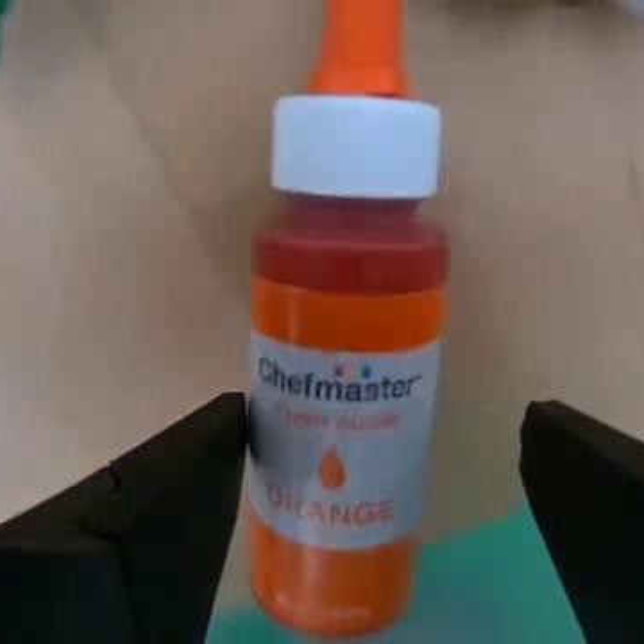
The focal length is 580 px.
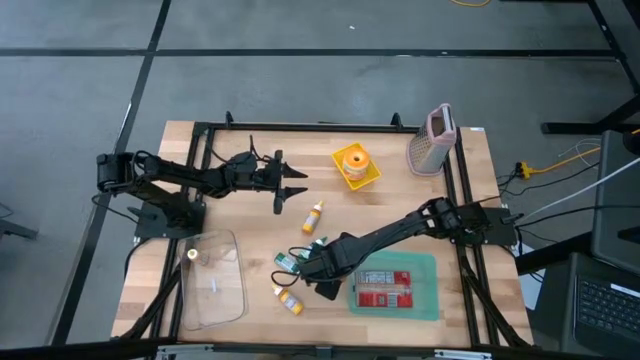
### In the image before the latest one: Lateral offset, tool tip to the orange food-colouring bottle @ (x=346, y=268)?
left: 9 mm

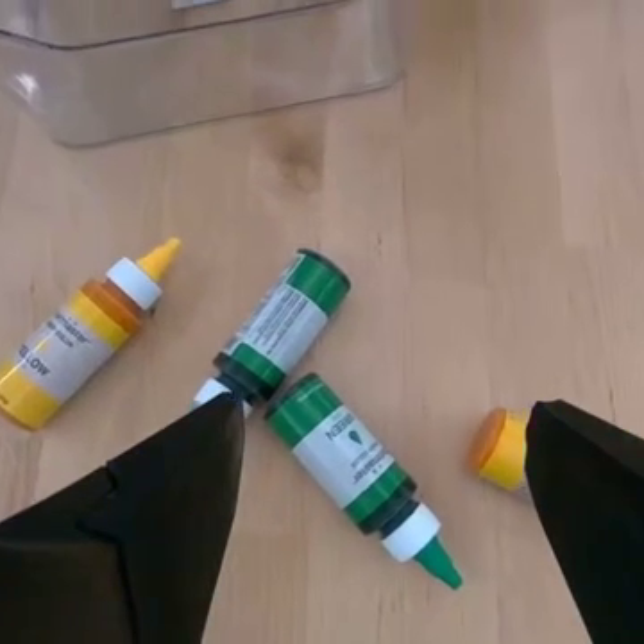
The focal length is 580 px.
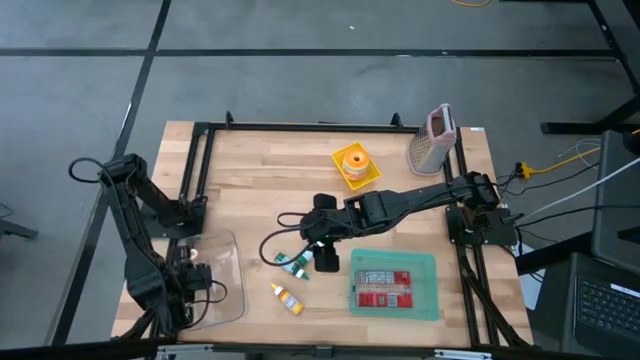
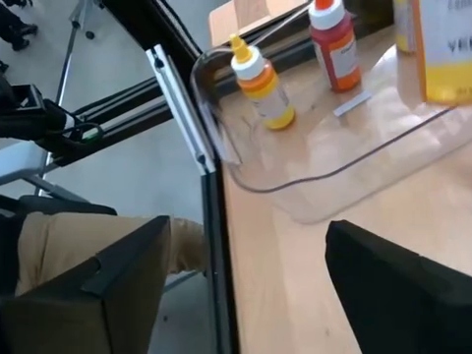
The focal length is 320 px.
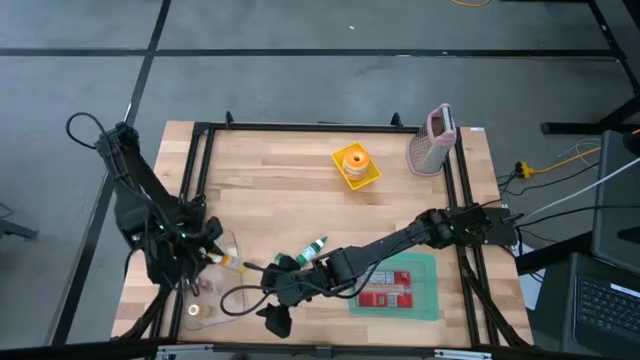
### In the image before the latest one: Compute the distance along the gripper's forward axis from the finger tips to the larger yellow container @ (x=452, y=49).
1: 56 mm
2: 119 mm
1

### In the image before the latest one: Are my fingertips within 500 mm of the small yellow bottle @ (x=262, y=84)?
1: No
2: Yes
2

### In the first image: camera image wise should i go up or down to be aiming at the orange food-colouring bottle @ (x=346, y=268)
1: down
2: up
2

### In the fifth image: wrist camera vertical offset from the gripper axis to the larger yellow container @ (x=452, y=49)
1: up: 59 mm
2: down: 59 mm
1

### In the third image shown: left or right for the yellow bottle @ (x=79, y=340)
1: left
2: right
1

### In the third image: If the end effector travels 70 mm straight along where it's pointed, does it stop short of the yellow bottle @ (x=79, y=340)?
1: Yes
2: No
1

